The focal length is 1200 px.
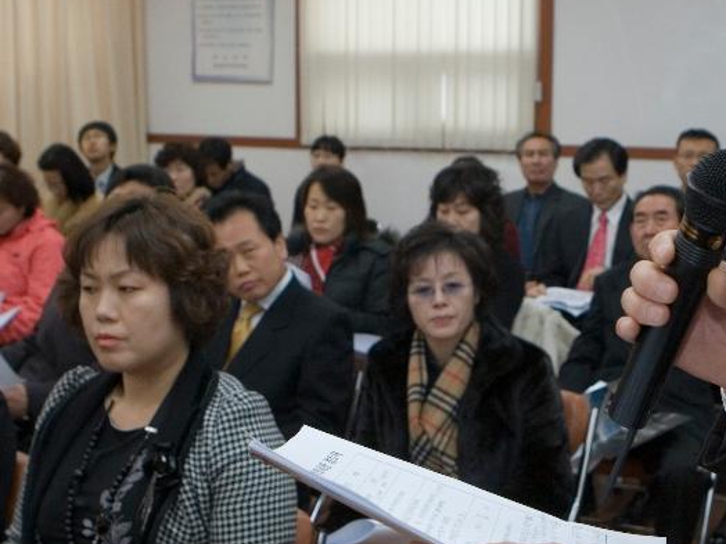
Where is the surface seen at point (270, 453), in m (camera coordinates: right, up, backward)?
(-0.09, -0.17, -1.15)

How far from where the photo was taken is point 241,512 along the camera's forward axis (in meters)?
2.11

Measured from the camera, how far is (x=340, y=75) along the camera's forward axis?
355 inches

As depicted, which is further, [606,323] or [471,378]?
[606,323]

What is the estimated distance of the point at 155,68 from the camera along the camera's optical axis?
399 inches

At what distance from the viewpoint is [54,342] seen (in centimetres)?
428

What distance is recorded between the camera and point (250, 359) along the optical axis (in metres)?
3.44

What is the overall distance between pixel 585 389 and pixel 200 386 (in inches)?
97.2

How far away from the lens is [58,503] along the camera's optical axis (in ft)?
7.45

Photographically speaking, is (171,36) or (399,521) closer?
(399,521)

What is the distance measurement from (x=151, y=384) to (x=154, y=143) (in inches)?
320

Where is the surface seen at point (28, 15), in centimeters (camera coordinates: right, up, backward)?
(-252, 194, -923)

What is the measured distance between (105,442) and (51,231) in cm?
328

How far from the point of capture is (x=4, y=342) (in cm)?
509

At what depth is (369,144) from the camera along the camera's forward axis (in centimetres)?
889

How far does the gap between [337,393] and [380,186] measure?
5.50m

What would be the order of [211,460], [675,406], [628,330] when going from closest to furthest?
[628,330], [211,460], [675,406]

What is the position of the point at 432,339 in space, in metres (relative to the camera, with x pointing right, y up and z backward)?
(0.19, -0.18, -3.25)

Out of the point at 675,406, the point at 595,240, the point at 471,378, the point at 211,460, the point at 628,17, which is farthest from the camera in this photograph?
the point at 628,17

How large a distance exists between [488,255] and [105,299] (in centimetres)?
129

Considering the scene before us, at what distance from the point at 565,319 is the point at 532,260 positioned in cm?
149

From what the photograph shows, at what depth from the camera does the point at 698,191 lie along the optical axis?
1186 millimetres

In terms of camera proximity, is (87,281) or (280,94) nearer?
(87,281)
